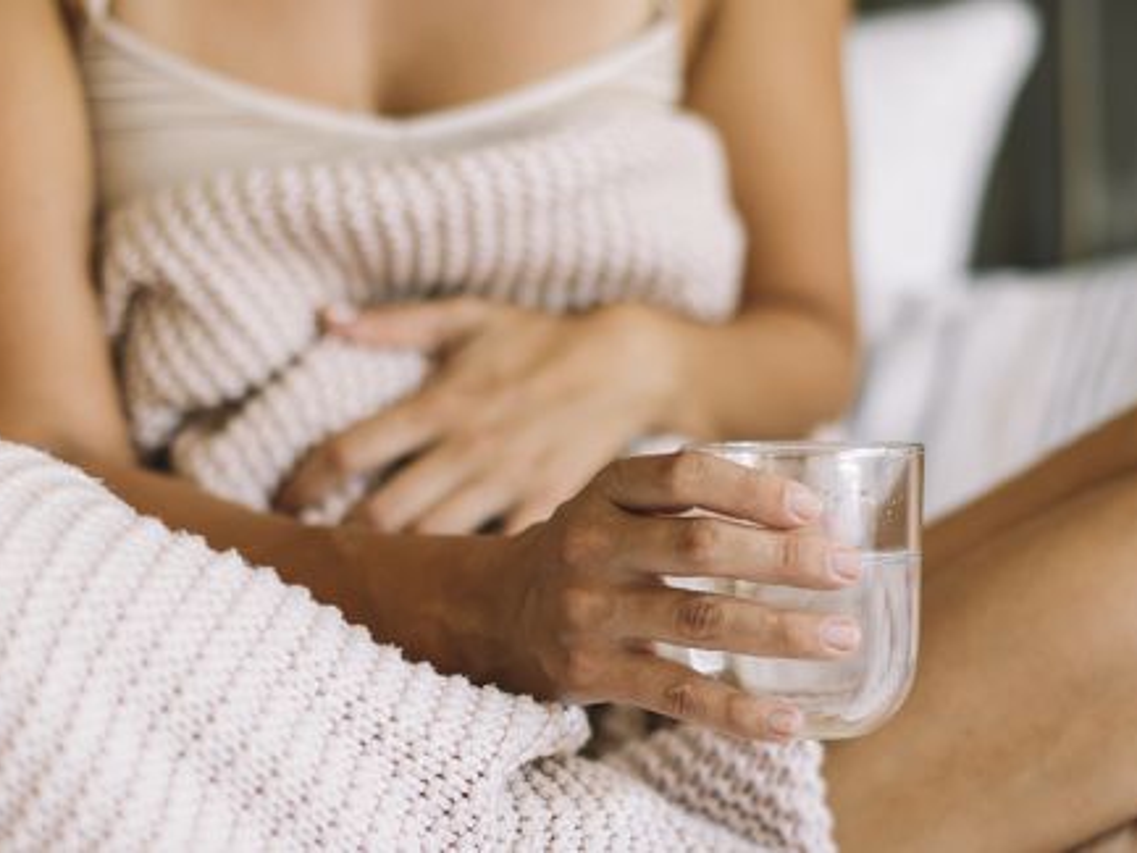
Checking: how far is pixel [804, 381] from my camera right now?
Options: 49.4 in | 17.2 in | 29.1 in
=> 49.4 in
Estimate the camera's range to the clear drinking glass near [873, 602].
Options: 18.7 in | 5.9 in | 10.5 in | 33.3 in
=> 33.3 in
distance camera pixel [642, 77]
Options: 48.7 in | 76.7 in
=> 48.7 in
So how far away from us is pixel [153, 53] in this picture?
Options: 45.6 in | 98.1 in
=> 45.6 in
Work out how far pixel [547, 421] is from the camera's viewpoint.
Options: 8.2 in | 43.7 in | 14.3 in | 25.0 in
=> 43.7 in
